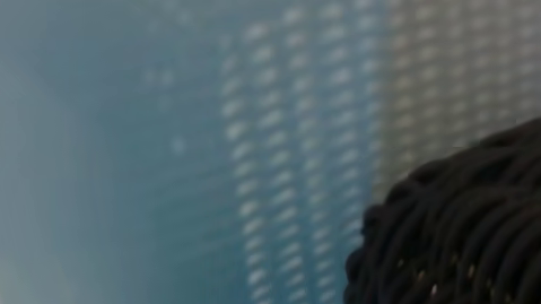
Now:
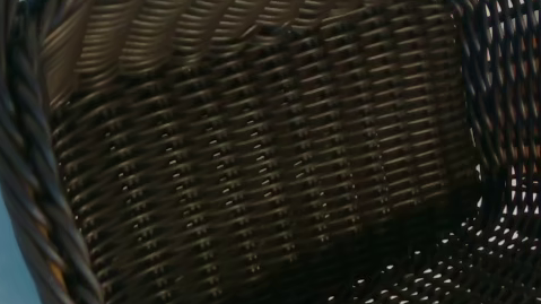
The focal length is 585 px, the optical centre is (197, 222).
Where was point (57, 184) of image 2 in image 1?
moved
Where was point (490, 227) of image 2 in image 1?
out of view
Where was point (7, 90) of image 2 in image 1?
moved
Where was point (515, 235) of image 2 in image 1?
out of view
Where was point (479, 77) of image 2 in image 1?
out of view
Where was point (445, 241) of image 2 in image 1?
out of view
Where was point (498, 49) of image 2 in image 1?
out of view
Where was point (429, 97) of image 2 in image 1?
out of view
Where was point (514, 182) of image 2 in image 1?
out of view
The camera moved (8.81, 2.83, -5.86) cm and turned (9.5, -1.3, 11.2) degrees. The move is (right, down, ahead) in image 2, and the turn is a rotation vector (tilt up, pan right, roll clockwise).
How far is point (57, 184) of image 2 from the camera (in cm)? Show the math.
Same point in image 1: it moved, so can't triangulate
Estimated depth ~ 11.7 cm
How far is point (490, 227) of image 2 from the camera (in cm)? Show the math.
Same point in image 1: out of view, so can't triangulate
Estimated depth ~ 22.2 cm
